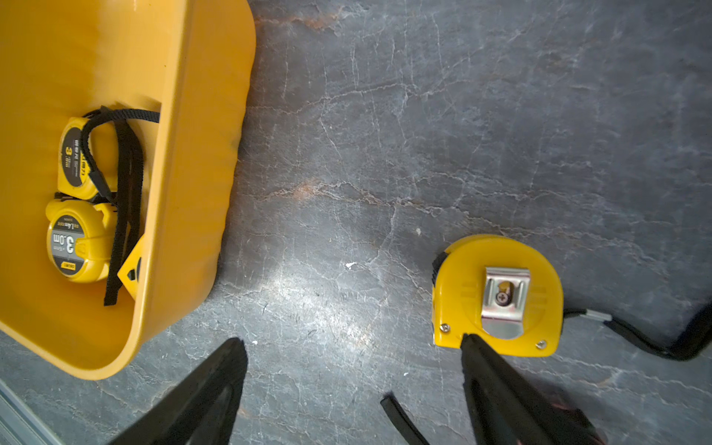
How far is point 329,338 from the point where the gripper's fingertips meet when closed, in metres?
0.082

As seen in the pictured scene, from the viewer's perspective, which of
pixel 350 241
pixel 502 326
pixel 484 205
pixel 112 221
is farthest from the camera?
pixel 112 221

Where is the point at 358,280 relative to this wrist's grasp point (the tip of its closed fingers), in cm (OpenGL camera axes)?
(0.4, 1.1, -6.8)

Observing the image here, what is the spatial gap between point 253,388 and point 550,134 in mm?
249

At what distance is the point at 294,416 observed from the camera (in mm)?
182

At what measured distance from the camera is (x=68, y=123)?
7.27 inches

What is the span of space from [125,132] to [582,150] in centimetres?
29.8

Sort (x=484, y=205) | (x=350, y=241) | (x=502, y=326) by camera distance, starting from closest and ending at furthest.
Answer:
1. (x=502, y=326)
2. (x=484, y=205)
3. (x=350, y=241)

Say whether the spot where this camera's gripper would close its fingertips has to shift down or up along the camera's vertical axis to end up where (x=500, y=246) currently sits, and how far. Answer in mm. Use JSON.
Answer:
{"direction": "up", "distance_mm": 37}

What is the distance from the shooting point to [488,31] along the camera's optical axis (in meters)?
0.135

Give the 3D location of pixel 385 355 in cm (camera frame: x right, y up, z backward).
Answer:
(2.3, -8.4, -16.2)

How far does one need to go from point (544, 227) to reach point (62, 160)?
0.332m

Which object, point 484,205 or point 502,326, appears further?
point 484,205

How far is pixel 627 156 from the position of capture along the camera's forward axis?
12.4 cm

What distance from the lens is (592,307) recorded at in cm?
13.2

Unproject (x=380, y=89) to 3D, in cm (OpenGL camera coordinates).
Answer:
(1.8, 7.2, -15.2)

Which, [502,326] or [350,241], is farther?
[350,241]

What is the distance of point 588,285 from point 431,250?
0.265 feet

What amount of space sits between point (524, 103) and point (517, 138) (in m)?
0.017

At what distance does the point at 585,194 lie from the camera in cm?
12.9

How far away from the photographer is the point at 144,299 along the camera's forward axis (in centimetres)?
12.6

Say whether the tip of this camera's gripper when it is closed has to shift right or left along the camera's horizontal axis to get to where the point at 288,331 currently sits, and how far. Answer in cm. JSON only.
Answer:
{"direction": "left", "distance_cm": 4.5}

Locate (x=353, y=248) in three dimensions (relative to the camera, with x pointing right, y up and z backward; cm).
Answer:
(0.2, -2.0, -16.3)

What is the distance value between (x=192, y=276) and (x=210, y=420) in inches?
4.17

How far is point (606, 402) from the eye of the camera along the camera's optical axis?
133 millimetres

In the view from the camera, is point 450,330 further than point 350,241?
No

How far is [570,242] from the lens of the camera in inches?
5.20
